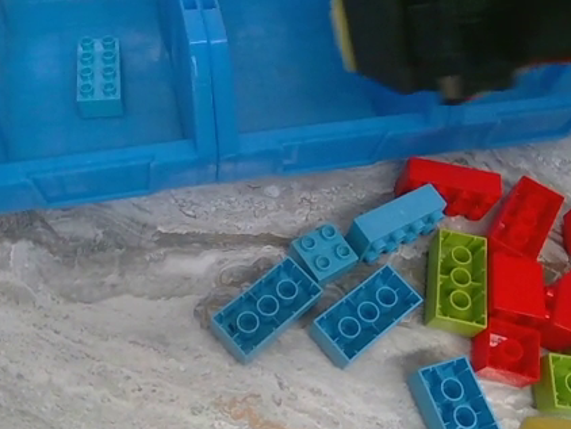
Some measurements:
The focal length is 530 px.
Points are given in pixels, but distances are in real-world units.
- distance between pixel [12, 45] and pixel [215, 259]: 248 mm.
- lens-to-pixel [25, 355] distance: 299 mm.
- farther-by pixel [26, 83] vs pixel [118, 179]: 77 mm.
